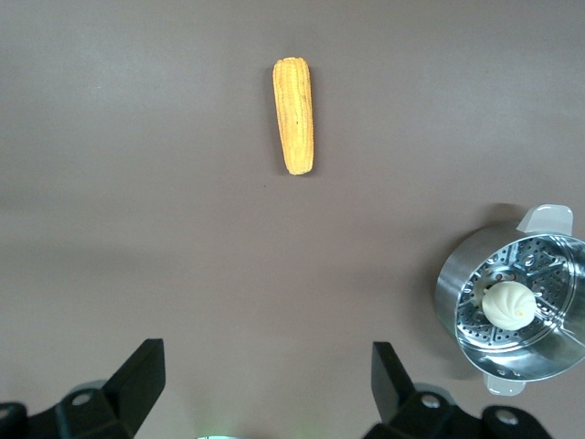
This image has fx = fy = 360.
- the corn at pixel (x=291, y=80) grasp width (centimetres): 5
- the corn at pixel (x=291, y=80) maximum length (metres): 0.15
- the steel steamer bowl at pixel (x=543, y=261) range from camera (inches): 23
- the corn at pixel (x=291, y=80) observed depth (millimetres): 464
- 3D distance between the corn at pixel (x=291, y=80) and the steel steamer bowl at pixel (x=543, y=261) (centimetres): 50
